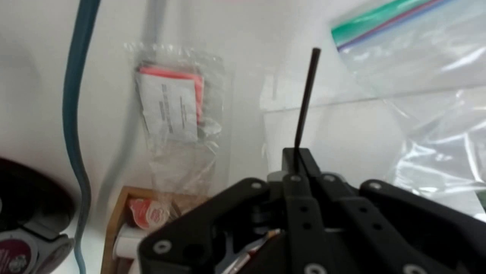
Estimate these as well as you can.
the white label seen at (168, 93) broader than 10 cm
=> No.
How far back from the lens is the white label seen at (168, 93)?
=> Around 20.2 cm.
